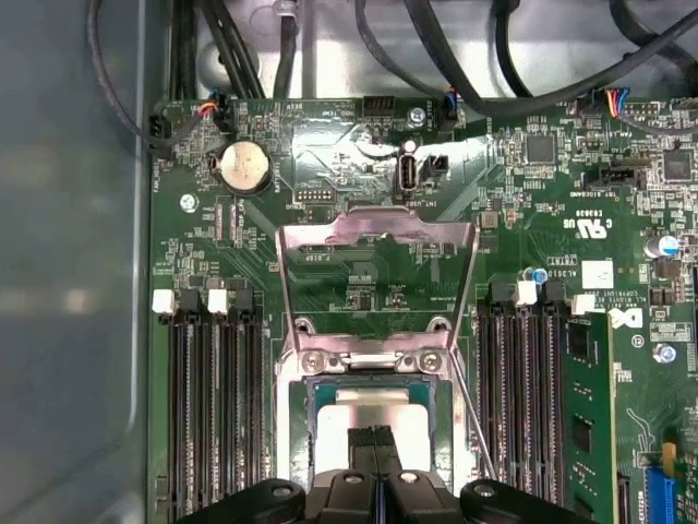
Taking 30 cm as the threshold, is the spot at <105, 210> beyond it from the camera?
no
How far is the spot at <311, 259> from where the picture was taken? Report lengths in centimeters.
17.8 cm from the camera.
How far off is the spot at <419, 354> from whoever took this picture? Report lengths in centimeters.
The depth is 17.2 cm.
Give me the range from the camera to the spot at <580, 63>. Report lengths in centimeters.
19.6 cm, roughly.
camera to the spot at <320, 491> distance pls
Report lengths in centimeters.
Maybe 10.3 cm.
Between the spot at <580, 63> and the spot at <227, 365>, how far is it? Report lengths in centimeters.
Looks like 20.5 cm.
